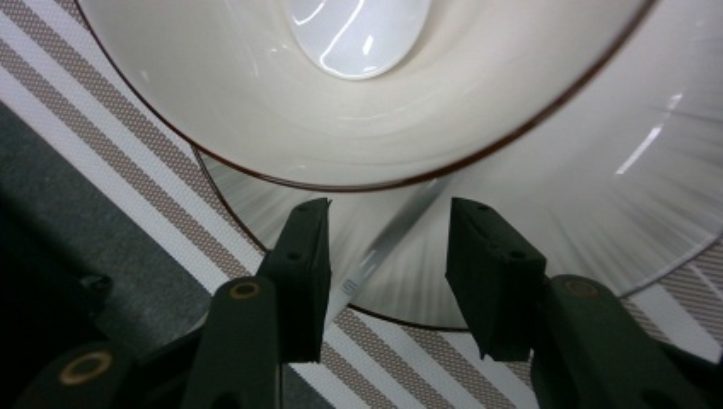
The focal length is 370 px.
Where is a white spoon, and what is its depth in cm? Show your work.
Pixel: (357, 34)
Endpoints: (297, 40), (415, 40)
Span in pixels = 415 - 297 = 118 px
Real span ≈ 3.6 cm
Depth = focal length · real span / span in pixels = 370 · 3.6 / 118 = 11.3 cm
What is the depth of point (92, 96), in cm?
16.9
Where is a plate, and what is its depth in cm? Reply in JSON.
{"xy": [604, 184], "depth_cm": 12.6}
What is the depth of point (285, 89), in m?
0.112
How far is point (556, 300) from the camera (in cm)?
6.5
